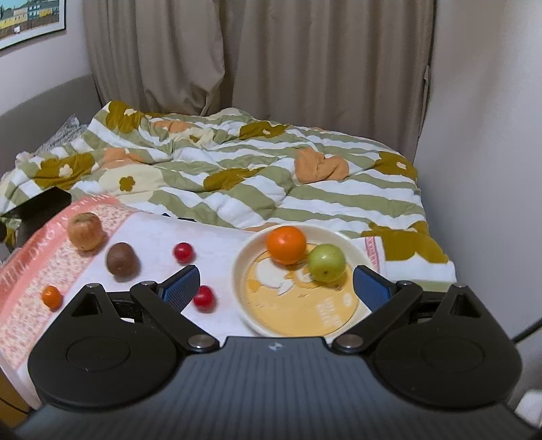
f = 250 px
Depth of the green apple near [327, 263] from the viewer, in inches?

Somewhere near 13 in.

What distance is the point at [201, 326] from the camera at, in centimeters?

It's roughly 29 cm from the lens.

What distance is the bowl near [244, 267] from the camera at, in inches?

14 in or so.

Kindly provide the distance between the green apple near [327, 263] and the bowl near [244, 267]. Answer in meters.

I get 0.12 m.

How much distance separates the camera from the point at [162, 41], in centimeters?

Looks like 111 cm.

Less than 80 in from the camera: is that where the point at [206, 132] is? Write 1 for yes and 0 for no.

1

